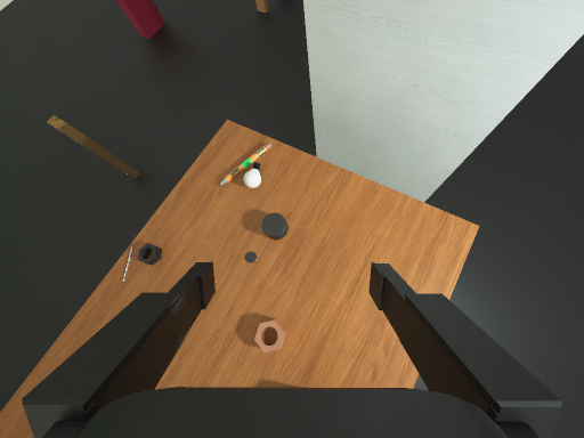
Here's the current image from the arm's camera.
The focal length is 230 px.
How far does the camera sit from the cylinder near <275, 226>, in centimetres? approx. 38.3 centimetres
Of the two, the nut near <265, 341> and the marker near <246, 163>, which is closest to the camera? the nut
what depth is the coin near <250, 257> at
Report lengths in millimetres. approx. 396 millimetres
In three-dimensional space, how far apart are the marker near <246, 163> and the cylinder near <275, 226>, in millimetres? approx. 148 millimetres
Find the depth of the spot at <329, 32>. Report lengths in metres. approx. 0.597 metres
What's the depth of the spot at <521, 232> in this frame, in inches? approx. 43.5 inches
